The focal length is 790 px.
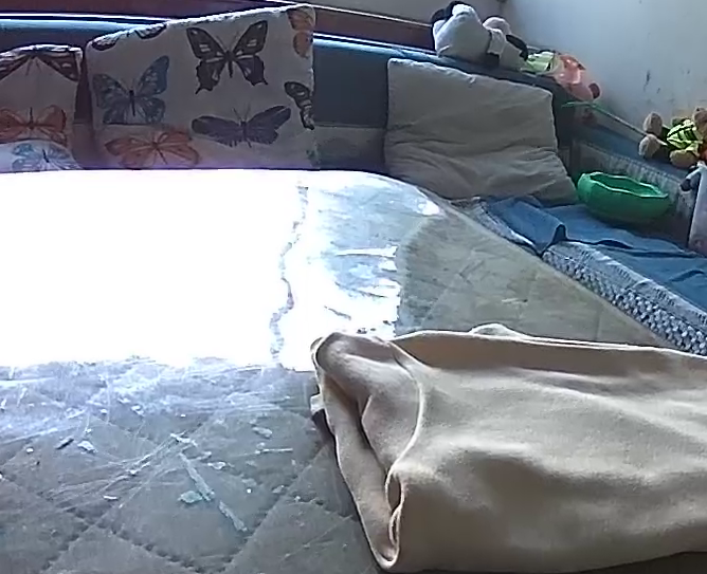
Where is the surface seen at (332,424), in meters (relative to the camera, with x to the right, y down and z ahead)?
(-0.010, 0.060, 0.345)

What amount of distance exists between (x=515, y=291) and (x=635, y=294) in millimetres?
1261

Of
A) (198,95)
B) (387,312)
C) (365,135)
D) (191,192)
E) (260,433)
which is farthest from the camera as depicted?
(365,135)

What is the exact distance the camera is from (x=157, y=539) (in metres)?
0.270

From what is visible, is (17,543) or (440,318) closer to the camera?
(17,543)

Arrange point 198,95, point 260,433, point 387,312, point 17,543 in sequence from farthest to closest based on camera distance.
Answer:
1. point 198,95
2. point 387,312
3. point 260,433
4. point 17,543

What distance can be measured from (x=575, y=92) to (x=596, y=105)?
0.408ft

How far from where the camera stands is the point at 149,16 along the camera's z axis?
2449 mm

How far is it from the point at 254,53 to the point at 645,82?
4.722 feet

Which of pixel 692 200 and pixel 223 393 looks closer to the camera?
pixel 223 393

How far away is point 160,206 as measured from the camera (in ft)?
2.094

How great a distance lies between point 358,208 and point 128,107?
1400 mm

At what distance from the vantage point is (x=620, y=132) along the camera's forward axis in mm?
2573

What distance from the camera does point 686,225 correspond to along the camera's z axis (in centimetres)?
220.1

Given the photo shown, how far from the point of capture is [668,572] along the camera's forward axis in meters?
0.287

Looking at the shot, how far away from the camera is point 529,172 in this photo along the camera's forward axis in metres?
2.364

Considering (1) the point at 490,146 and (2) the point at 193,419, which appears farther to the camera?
(1) the point at 490,146

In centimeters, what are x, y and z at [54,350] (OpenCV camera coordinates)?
(-15.4, 2.7, 38.5)

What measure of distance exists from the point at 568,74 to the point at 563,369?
2565 mm

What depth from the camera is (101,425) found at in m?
0.330

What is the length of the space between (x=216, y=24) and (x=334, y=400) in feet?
6.055

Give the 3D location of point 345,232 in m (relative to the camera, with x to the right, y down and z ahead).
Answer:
(-0.007, -0.044, 0.638)

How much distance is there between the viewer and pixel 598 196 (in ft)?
7.343
